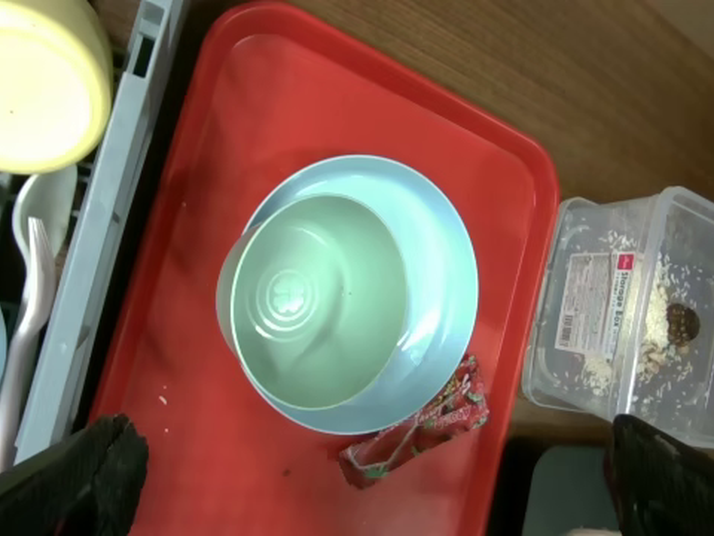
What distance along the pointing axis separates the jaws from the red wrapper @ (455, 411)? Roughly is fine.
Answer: Close to 0.22 m.
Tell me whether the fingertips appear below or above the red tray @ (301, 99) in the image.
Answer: The fingertips appear below the red tray @ (301, 99) in the image.
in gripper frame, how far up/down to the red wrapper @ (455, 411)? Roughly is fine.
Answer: Move the gripper 0.20 m down.
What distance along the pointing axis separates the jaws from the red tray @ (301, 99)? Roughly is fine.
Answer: Close to 0.26 m.
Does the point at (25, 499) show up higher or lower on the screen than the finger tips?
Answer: In the photo, the point at (25, 499) appears lower than the finger tips.
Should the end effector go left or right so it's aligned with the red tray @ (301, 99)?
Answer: Hmm, left.
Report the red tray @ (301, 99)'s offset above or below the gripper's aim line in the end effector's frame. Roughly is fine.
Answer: It's 0.03 m up.
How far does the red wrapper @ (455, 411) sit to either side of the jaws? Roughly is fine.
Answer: Just about 0.06 m to the right.
